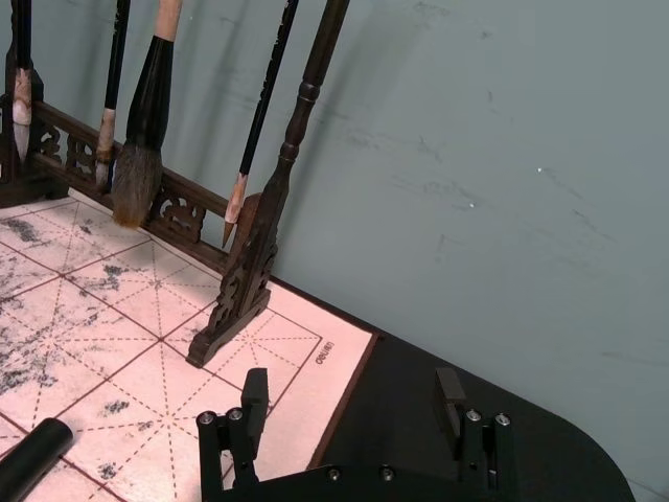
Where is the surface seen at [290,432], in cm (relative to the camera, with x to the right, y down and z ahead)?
(-2.8, 12.2, 27.6)

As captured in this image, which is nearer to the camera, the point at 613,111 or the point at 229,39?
the point at 613,111

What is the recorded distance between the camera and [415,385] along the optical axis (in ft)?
1.178

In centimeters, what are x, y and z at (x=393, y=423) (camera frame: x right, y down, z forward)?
(4.7, 13.1, 31.2)

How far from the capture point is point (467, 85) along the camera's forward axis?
34.2 centimetres

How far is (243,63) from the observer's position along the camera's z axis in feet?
1.262

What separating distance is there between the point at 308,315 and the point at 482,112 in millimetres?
239

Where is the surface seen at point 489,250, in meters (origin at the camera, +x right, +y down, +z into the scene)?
(0.146, -0.001, 0.379)

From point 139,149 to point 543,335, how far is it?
382 mm

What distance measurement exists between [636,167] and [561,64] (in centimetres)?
10.3

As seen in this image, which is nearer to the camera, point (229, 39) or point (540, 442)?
point (540, 442)

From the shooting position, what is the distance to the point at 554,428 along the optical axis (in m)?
0.369

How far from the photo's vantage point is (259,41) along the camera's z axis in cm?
37.4

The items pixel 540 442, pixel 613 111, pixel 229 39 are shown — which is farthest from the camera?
pixel 229 39

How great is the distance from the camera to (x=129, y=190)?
0.966ft

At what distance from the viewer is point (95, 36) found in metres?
0.416

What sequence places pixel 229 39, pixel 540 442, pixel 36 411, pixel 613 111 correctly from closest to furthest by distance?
pixel 36 411
pixel 613 111
pixel 540 442
pixel 229 39

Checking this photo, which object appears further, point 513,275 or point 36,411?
point 513,275

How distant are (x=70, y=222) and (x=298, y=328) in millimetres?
241

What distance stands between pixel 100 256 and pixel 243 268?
15.2 centimetres

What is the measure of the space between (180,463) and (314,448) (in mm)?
85

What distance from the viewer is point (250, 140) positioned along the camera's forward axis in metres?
0.268

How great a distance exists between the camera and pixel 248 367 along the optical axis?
0.313 m
